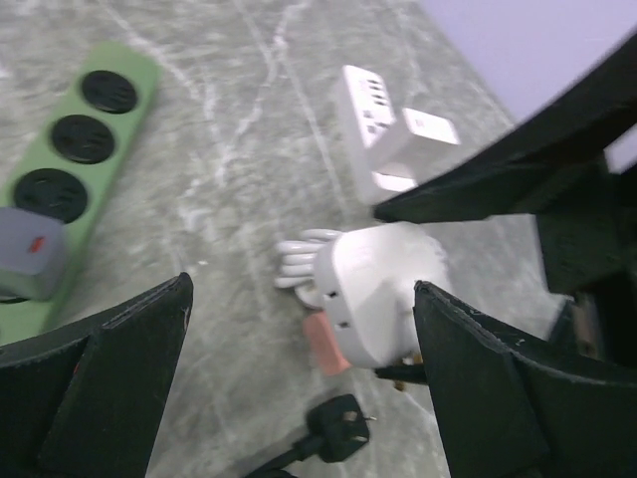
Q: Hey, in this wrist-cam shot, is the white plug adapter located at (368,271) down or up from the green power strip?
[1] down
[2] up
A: 1
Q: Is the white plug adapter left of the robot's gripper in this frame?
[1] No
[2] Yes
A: 1
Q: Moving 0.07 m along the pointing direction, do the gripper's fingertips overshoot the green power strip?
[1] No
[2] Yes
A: 1
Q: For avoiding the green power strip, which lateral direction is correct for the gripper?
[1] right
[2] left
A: 1
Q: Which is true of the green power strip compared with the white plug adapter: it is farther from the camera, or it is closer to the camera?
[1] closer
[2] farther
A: 2
